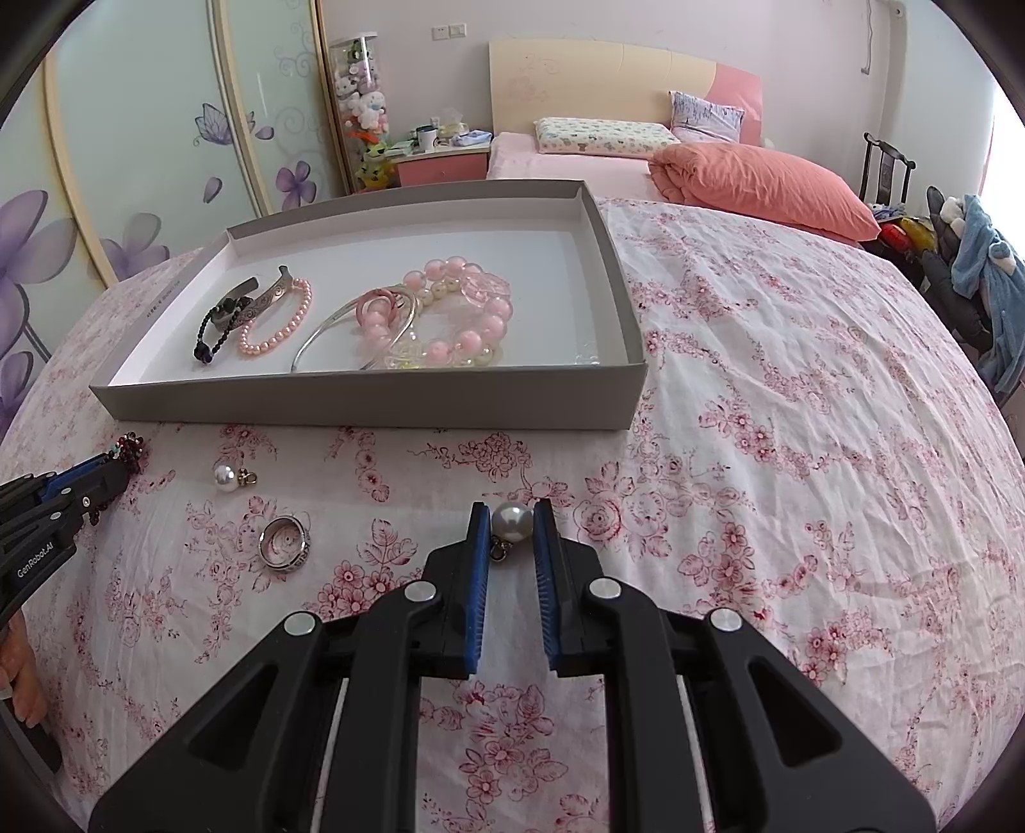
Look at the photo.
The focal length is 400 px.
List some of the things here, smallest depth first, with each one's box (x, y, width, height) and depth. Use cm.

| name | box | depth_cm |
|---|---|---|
| silver ring | [258, 516, 52, 57] | 11.4 |
| pink pearl bracelet | [357, 256, 156, 112] | 15.3 |
| pink pearl bracelet | [238, 277, 75, 79] | 18.8 |
| silver bangle | [210, 265, 84, 67] | 20.0 |
| coral pillow | [650, 142, 230, 100] | 77.3 |
| patterned pillow | [535, 117, 143, 43] | 134.9 |
| patterned pillow | [669, 91, 76, 53] | 138.4 |

